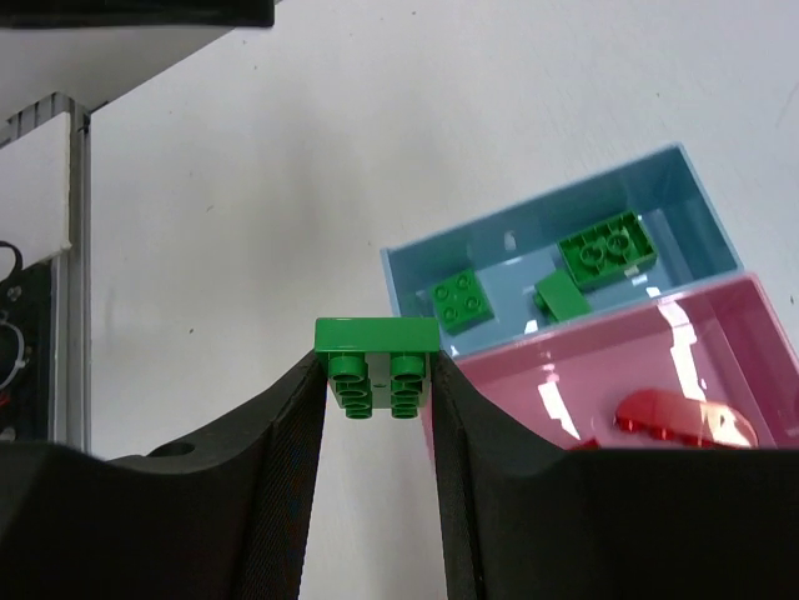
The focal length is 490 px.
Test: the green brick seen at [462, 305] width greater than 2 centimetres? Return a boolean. True
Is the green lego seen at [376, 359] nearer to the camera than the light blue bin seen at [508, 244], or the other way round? The green lego is in front.
